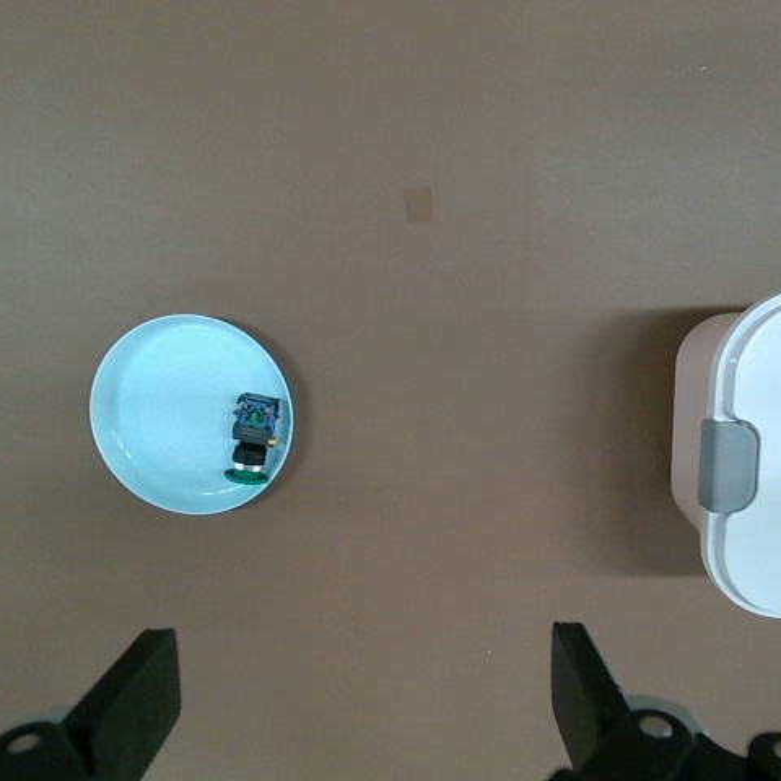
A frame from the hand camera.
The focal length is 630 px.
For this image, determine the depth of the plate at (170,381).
57.6 centimeters
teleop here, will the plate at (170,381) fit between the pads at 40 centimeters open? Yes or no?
yes
